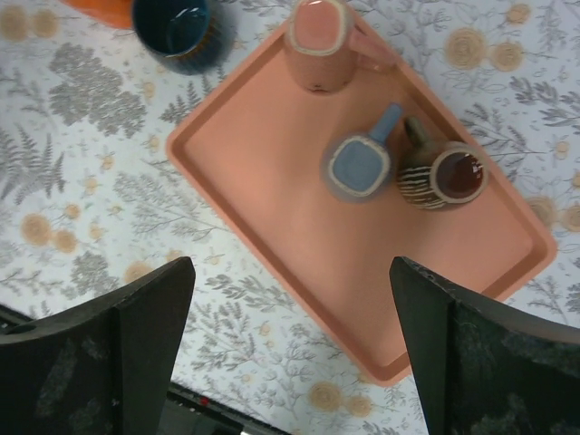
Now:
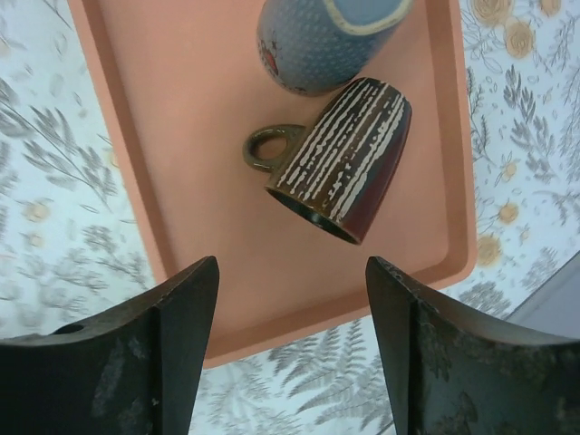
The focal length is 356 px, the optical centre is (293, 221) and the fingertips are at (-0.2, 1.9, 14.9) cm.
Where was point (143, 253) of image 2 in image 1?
[320, 329]
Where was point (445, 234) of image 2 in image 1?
[522, 229]
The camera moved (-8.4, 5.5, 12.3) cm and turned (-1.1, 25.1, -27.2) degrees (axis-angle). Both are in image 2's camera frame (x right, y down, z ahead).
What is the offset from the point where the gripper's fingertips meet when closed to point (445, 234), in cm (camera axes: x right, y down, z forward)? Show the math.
In image 1: (522, 229)
Lens distortion: small
With the camera's turn undone = (522, 229) rotated by (1.1, -25.1, 27.2) degrees = (323, 277)
Parallax in x = 323 - 445 = -122 px
Pixels from centre = 323 - 293 = 30 px
Depth = (focal length · move right - pixels from centre · move ahead) / parallax = (356 · (-8.4) - 30 · 12.3) / (-122) = (-2990.4 - 369) / (-122) = -3359.4 / (-122) = 27.5 cm
Right of the camera = (x - centre x) · depth / focal length = (445 - 293) · 27.5 / 356 = 11.7 cm
Down from the camera = (y - centre y) · depth / focal length = (234 - 221) · 27.5 / 356 = 1.0 cm
From the fingertips = (right, down, depth) - fingertips = (11.7, 1.0, 27.5) - (-0.2, 1.9, 14.9) = (11.9, -0.9, 12.6) cm
Would closing now pinch that exact spot? no
